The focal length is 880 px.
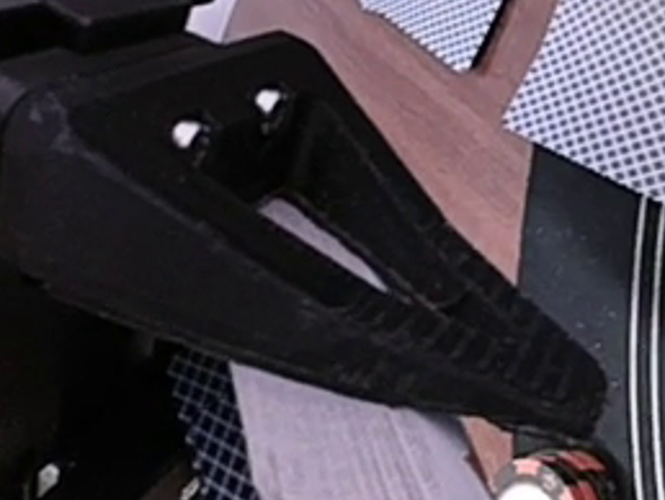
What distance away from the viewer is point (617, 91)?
0.697 feet

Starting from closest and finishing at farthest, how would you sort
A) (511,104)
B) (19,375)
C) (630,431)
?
(19,375)
(630,431)
(511,104)

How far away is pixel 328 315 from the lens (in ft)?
0.33

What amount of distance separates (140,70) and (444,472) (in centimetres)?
6.3

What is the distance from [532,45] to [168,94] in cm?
17.0

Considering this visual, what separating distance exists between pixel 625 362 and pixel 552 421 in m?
0.10

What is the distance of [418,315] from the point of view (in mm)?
108

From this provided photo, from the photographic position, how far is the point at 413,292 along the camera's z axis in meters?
0.13

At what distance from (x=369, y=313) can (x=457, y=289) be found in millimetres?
22

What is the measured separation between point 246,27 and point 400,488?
423mm

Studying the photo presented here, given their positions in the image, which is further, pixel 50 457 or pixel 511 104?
pixel 511 104

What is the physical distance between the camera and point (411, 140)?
0.31 meters

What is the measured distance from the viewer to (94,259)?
0.10 meters

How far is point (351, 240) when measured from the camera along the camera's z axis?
13.5 centimetres

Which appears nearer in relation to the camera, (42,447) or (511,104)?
(42,447)

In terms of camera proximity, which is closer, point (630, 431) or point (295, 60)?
point (295, 60)

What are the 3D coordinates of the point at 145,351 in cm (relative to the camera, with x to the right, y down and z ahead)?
(-3.5, 1.9, 16.2)

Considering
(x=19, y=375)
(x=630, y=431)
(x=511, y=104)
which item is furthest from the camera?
(x=511, y=104)

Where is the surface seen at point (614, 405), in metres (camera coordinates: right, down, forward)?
(0.067, 0.039, 0.202)

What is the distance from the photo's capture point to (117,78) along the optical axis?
10.7cm

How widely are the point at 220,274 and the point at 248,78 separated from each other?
0.04 m

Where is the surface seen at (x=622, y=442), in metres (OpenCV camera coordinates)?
(0.068, 0.047, 0.198)

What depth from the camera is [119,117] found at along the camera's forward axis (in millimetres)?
101
